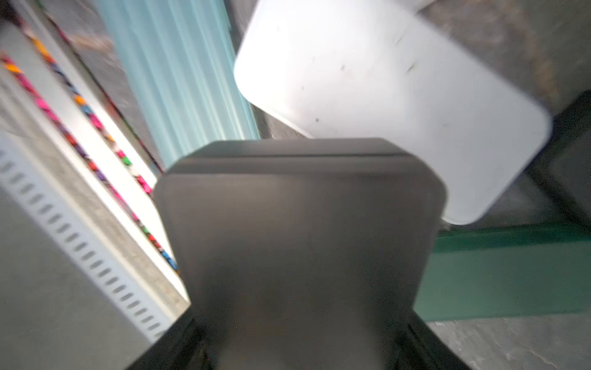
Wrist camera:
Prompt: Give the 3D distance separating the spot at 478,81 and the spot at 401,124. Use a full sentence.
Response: The vector from the spot at 478,81 to the spot at 401,124 has a length of 5.1 cm.

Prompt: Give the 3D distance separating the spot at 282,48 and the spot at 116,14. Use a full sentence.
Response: The vector from the spot at 282,48 to the spot at 116,14 has a length of 11.2 cm.

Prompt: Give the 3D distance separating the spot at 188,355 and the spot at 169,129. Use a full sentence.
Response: The vector from the spot at 188,355 to the spot at 169,129 has a length of 14.0 cm.

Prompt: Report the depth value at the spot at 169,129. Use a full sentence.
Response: In camera coordinates, the spot at 169,129 has a depth of 15.6 cm.

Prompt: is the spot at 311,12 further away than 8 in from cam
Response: no

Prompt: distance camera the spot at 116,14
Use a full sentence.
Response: Relative to the camera, the spot at 116,14 sits at a depth of 13.5 cm.

